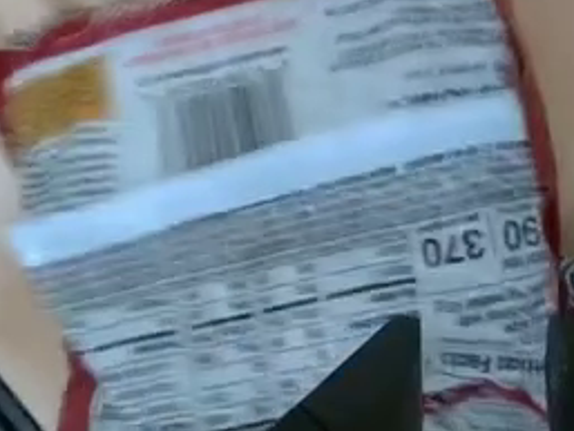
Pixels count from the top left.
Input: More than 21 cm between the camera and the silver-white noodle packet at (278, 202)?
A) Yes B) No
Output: B
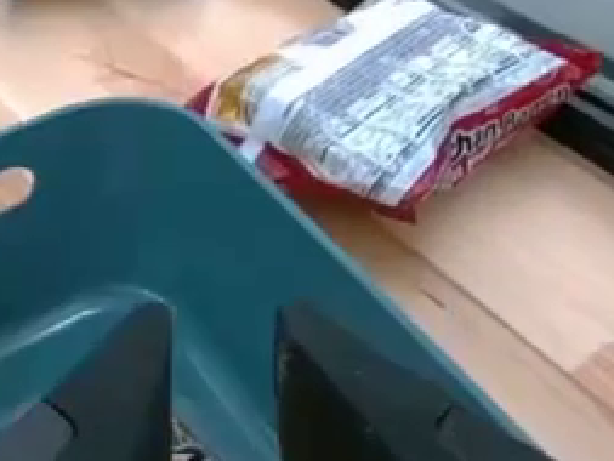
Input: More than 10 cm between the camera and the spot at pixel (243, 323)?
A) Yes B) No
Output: A
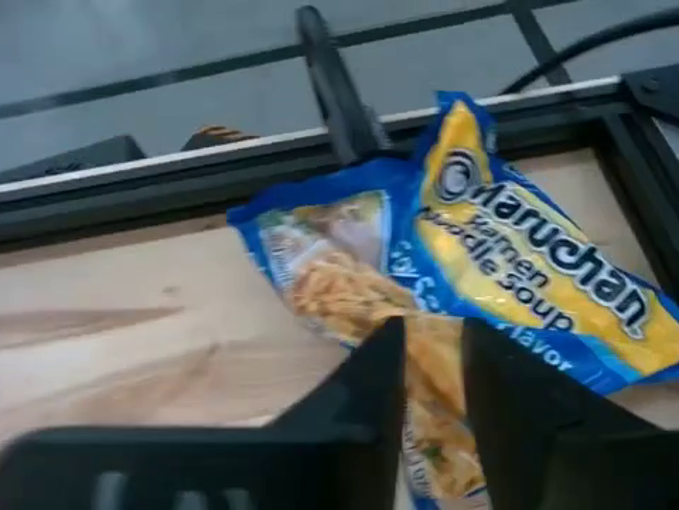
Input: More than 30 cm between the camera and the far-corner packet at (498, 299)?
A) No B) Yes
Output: A
